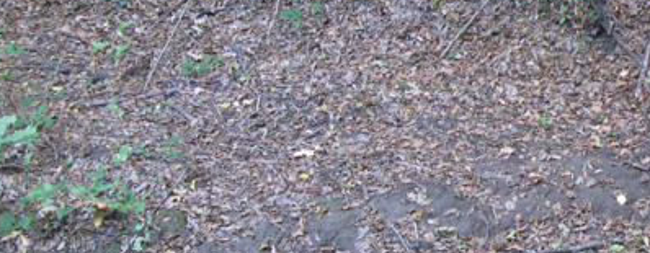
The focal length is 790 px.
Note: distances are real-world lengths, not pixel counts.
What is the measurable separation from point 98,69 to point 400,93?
139 inches

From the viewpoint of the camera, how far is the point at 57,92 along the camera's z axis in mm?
8981

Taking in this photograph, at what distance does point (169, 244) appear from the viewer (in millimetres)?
6968

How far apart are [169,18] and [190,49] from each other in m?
0.72

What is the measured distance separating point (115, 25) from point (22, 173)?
257 centimetres

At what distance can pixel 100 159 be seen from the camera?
794 cm

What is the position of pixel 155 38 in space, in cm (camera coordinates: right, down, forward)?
(-185, -99, 959)

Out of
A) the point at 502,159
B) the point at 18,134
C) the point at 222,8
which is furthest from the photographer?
the point at 222,8

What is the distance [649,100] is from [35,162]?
5.74 meters

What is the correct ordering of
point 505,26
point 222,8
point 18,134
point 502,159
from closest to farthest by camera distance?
point 18,134 → point 502,159 → point 505,26 → point 222,8

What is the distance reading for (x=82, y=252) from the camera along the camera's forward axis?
7207 millimetres

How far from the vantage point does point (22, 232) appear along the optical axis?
24.3 ft

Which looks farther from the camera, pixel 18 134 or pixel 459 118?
pixel 459 118

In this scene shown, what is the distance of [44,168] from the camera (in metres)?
7.99

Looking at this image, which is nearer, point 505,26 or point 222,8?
point 505,26

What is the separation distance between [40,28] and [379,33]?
13.5 feet

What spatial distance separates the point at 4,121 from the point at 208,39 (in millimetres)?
6874

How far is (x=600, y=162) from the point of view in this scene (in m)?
6.33

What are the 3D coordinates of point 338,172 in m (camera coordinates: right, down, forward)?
(0.14, 0.41, 7.14)

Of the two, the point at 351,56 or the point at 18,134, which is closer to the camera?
the point at 18,134

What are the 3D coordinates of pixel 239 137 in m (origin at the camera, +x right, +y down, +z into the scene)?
(-0.79, 0.12, 7.94)

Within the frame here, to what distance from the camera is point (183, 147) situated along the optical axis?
7911 mm

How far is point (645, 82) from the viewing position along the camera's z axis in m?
6.86
